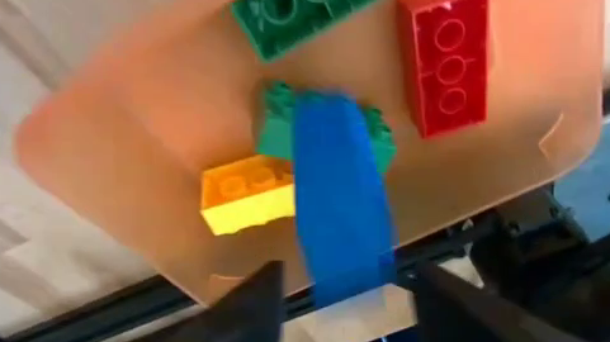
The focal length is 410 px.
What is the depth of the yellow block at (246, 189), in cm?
21.4
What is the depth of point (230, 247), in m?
0.221
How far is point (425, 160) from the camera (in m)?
0.232
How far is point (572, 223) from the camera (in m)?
0.189
